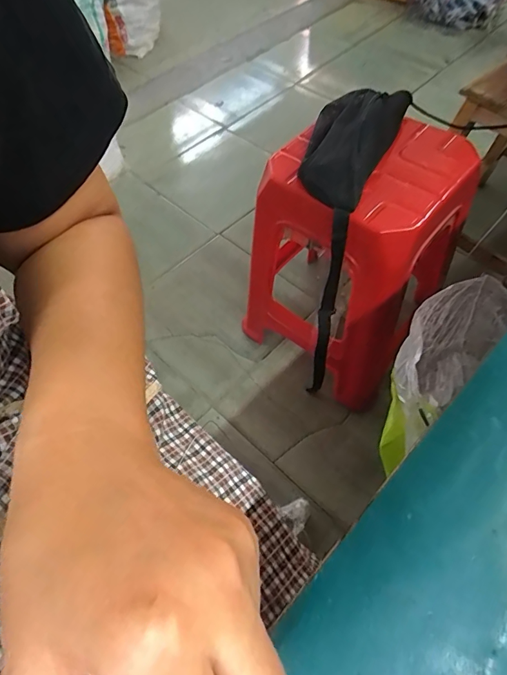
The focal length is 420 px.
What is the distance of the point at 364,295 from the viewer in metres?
0.707

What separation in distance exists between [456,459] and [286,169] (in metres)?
0.582

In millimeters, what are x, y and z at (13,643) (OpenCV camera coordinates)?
(-72, 92, 127)

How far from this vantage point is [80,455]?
6.33 inches

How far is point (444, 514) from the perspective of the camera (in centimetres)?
19.5

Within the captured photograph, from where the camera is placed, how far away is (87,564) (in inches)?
4.93

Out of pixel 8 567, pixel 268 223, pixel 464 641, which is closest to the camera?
pixel 8 567

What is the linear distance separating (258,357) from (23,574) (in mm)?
940

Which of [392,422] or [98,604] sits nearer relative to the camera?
[98,604]

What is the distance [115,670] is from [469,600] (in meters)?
0.147

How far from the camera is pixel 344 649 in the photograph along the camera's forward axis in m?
0.169

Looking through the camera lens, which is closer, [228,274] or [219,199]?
[228,274]

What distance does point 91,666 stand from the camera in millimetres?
111

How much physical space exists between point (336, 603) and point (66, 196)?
0.814 feet

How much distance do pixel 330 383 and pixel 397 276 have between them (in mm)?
366

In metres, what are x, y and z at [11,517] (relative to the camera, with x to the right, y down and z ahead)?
(-0.083, 0.062, 0.145)

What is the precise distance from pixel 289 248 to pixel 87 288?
0.578m

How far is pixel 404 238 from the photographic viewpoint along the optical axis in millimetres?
607

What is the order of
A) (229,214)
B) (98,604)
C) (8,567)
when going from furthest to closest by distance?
(229,214)
(8,567)
(98,604)

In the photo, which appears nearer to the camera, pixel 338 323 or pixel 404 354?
pixel 404 354

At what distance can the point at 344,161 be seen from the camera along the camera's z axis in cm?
58.9

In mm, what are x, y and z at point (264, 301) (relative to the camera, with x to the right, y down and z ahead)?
(25, -79, 931)

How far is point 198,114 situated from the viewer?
1.587 meters
